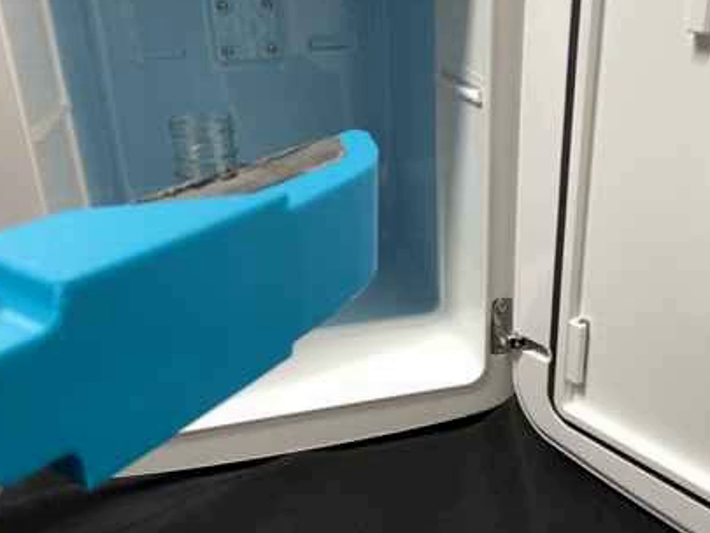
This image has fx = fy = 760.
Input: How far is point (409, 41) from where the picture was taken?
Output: 48 cm.
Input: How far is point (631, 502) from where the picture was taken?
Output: 37 cm.
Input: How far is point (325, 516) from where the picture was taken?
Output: 38 cm.
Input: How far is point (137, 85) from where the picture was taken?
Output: 52 cm.
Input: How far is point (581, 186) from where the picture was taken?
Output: 34 cm.
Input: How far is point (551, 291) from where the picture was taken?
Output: 37 cm.
